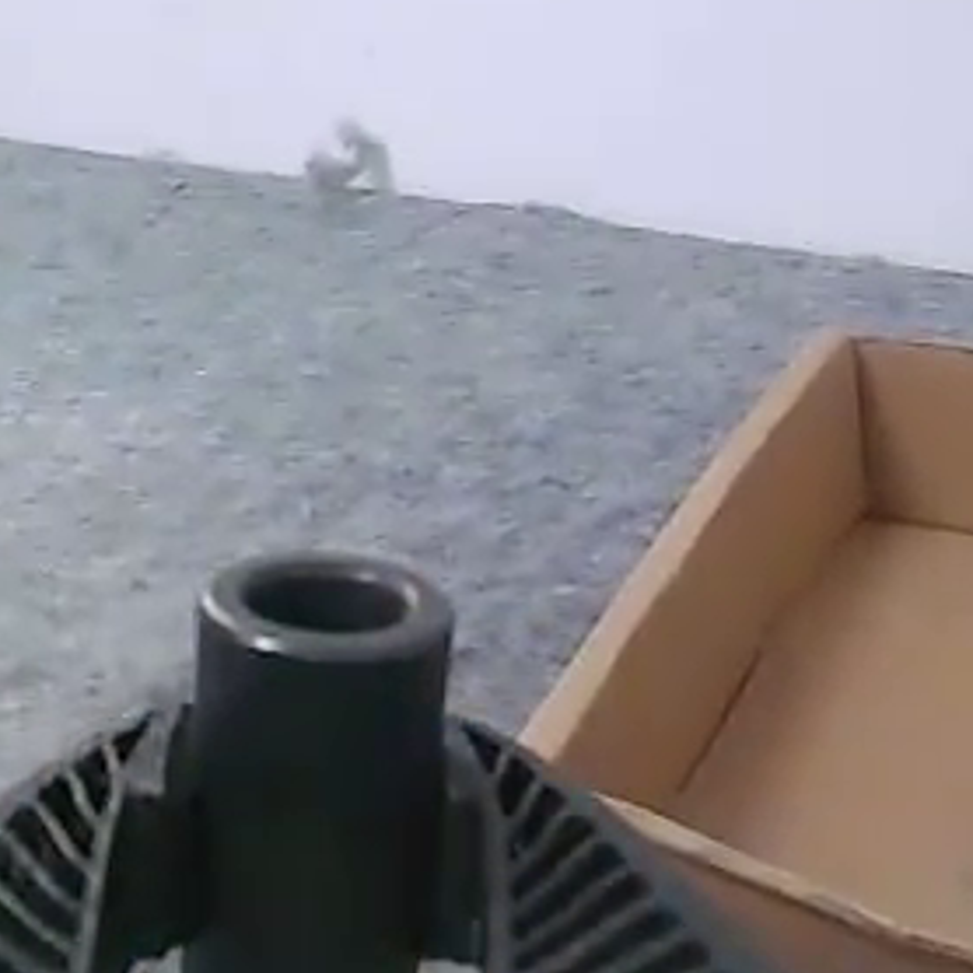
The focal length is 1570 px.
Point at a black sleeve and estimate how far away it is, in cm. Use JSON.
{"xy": [313, 722], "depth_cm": 10.8}
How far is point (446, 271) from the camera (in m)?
0.471
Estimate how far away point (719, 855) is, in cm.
18.2
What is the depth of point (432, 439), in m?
0.374
